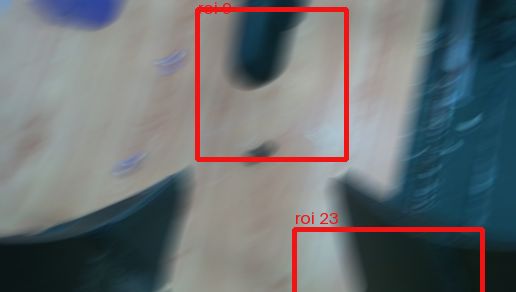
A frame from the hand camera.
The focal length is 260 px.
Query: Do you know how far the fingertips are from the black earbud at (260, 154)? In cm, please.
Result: roughly 22.6 cm
